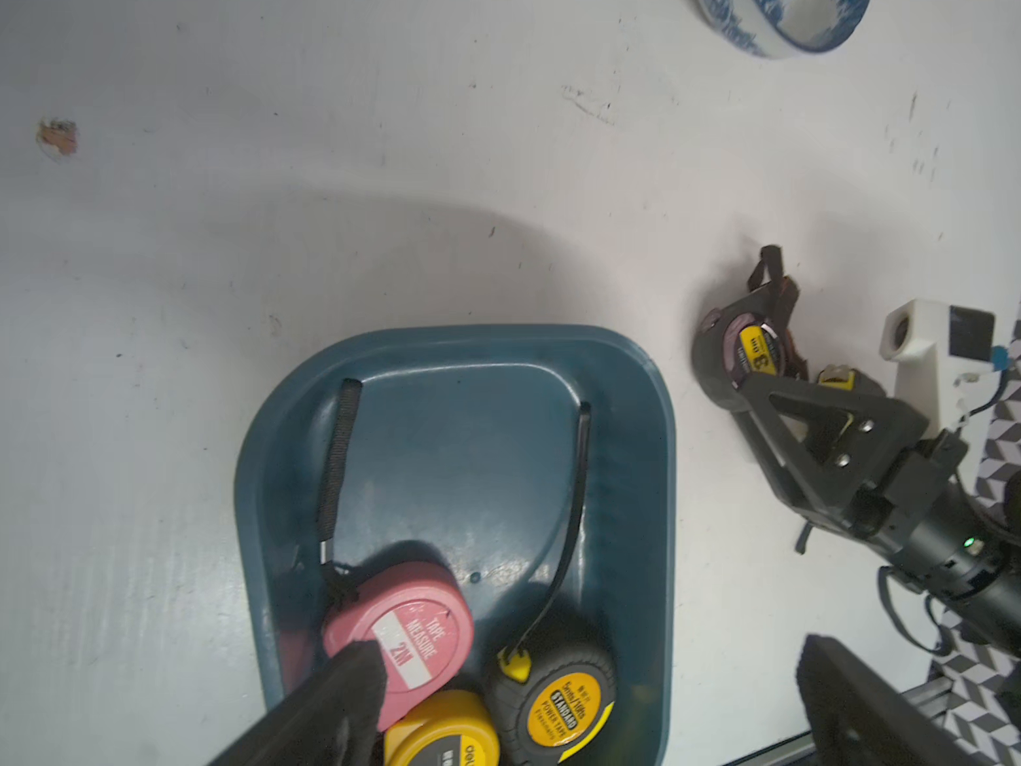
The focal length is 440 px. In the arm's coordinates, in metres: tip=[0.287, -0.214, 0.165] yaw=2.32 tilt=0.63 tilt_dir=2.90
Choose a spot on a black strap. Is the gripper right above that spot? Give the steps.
Black strap: at (582, 415)
Spot straight below the gripper: (408, 465)
Error right in the image: about 0.090 m
Error up in the image: about 0.017 m
Image right, in the arm's axes = (cos(yaw), sin(yaw)) = (cos(2.32), sin(2.32)) = (-0.681, 0.732)
Image up, in the arm's axes = (-sin(yaw), cos(yaw)) = (-0.732, -0.681)
Move = error right * image right + error up * image up = 0.090 * (-0.681, 0.732) + 0.017 * (-0.732, -0.681) = (-0.074, 0.054) m
New position = tip + move = (0.287, -0.214) + (-0.074, 0.054) = (0.213, -0.160) m
Length of the move = sqrt((-0.074)^2 + 0.054^2) = 0.092 m
Lined up (within 0.02 m)? 0.092 >= 0.02, so no
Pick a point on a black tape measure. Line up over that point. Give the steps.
Black tape measure: at (552, 674)
Spot straight below the gripper: (408, 465)
Error right in the image: about 0.054 m
Error up in the image: about -0.098 m
Image right, in the arm's axes = (cos(yaw), sin(yaw)) = (cos(2.32), sin(2.32)) = (-0.681, 0.732)
Image up, in the arm's axes = (-sin(yaw), cos(yaw)) = (-0.732, -0.681)
Move = error right * image right + error up * image up = 0.054 * (-0.681, 0.732) + (-0.098) * (-0.732, -0.681) = (0.035, 0.106) m
New position = tip + move = (0.287, -0.214) + (0.035, 0.106) = (0.322, -0.108) m
Length of the move = sqrt(0.035^2 + 0.106^2) = 0.112 m
Lined up already (within 0.02 m)? 0.112 >= 0.02, so no
